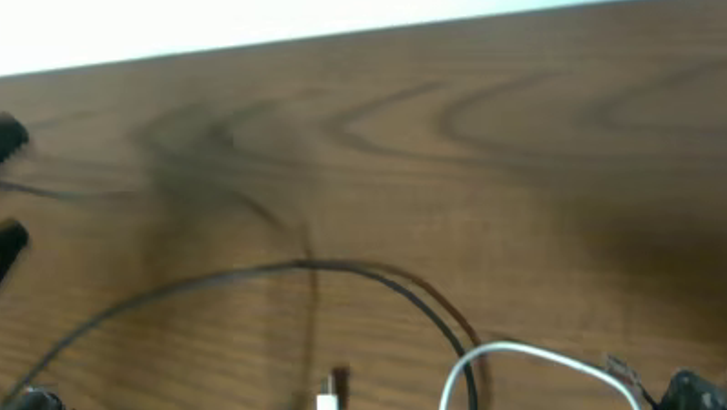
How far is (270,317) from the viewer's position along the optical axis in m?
0.422

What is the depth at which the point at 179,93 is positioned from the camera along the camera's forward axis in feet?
1.893

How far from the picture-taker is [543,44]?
18.23 inches

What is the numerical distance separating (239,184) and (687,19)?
0.361 m

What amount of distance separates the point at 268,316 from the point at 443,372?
0.440 ft

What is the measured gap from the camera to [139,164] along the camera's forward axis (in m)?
0.546

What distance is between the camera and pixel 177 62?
602mm

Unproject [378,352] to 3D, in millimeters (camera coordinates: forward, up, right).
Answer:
(385, -97, 9)

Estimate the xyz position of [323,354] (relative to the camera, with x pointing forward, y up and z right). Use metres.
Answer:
(0.396, -0.101, -0.028)

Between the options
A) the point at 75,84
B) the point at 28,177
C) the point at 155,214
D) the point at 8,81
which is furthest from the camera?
the point at 8,81

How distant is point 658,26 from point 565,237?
181mm

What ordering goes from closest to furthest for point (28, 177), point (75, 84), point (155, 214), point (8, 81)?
point (155, 214)
point (28, 177)
point (75, 84)
point (8, 81)

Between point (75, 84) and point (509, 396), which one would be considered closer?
point (509, 396)

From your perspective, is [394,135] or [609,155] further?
[394,135]

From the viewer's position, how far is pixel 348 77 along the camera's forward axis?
51.2 centimetres

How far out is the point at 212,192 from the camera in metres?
0.499

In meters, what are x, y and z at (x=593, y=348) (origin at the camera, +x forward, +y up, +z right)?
(0.345, -0.084, 0.133)

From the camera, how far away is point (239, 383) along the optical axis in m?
0.405

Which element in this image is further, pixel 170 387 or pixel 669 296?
pixel 170 387

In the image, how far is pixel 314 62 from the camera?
1.756 feet

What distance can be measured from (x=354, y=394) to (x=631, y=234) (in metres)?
0.201

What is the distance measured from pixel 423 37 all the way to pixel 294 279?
0.768 feet

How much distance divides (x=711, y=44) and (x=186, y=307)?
0.423 m
